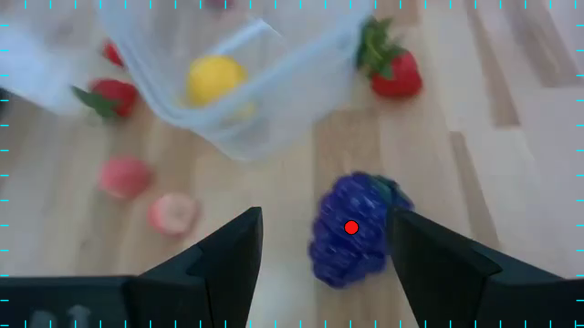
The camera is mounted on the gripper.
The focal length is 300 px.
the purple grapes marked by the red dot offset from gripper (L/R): Right 1.7 centimeters.
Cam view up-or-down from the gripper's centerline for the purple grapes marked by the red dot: Down.
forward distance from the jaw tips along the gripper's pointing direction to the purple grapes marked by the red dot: 2.6 centimeters.
